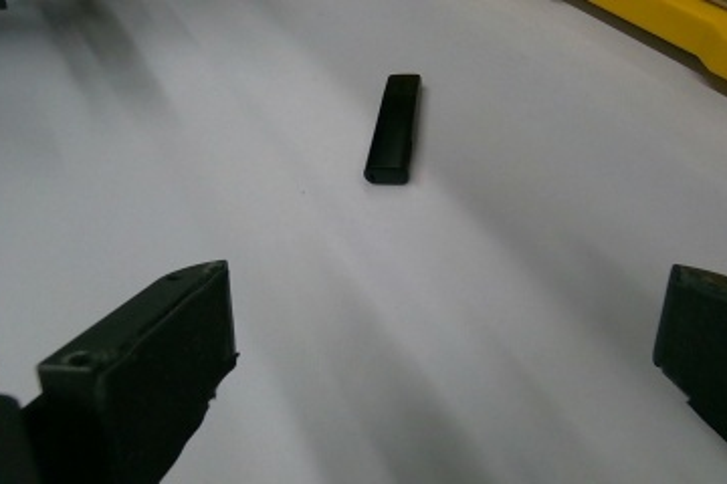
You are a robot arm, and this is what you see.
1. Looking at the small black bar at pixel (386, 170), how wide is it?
16 mm
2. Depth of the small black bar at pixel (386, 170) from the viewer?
179 mm
